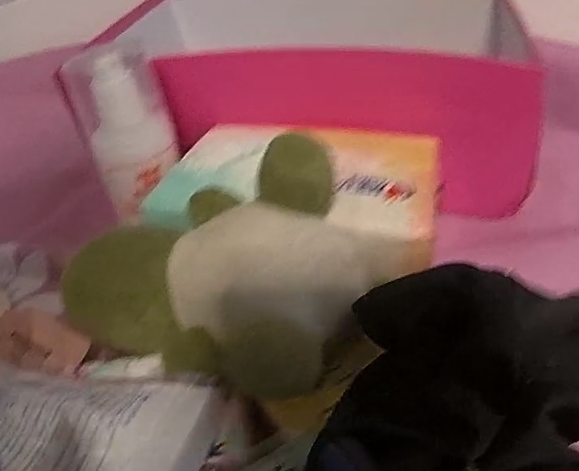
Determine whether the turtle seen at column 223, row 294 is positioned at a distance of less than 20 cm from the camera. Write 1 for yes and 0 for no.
1

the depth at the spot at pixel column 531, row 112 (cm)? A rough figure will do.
Around 22 cm

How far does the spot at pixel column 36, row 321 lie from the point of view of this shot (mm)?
Around 198 mm

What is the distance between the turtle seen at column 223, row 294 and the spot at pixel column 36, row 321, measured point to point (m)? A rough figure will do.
Around 0.11 m

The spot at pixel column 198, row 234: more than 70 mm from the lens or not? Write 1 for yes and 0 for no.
1

